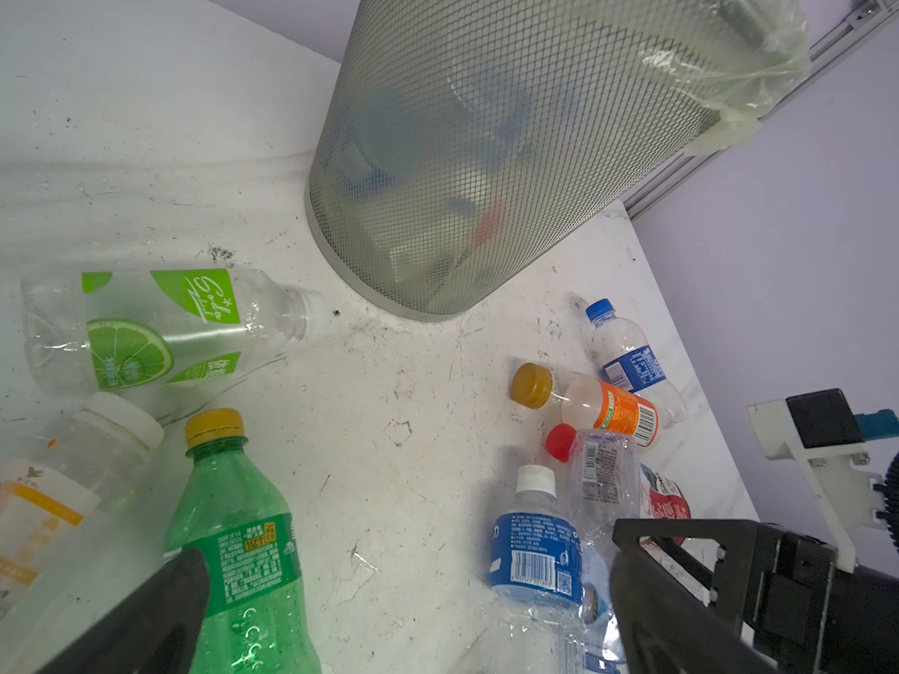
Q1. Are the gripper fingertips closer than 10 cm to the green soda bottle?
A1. No

